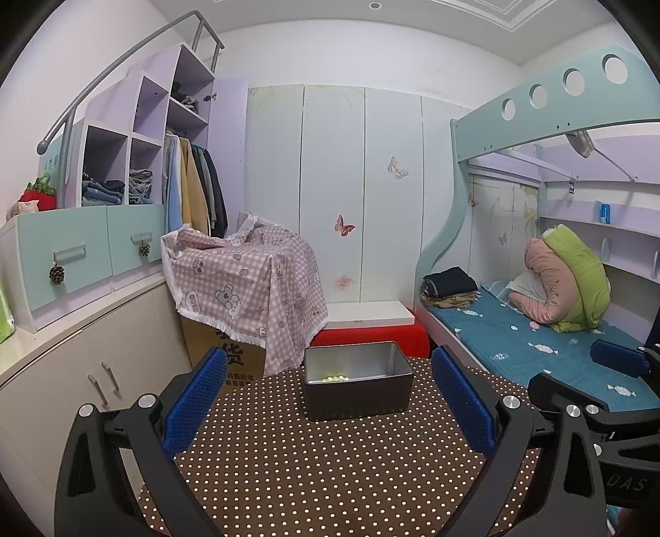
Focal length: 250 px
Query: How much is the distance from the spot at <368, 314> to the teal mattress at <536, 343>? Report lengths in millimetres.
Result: 976mm
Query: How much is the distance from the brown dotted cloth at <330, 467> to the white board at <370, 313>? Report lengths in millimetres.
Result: 1291mm
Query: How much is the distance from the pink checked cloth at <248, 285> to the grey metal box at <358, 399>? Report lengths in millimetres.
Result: 640mm
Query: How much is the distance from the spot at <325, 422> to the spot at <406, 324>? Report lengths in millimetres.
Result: 1202mm
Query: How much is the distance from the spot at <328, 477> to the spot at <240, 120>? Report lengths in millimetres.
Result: 1745mm
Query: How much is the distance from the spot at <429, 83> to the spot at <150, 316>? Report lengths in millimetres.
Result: 2154mm
